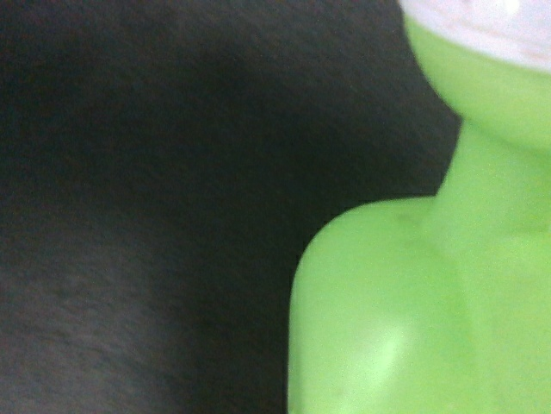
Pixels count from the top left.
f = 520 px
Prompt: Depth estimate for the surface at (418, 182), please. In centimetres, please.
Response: Close to 17.8 cm.

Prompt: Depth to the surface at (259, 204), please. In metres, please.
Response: The camera is 0.180 m from the surface at (259, 204).

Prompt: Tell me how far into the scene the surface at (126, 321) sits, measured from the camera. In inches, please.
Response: I'd estimate 7.2 in.

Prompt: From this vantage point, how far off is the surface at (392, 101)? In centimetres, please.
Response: About 17.8 cm.

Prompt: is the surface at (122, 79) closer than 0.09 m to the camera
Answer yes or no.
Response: No.

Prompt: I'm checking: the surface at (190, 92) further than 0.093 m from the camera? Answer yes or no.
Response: Yes.

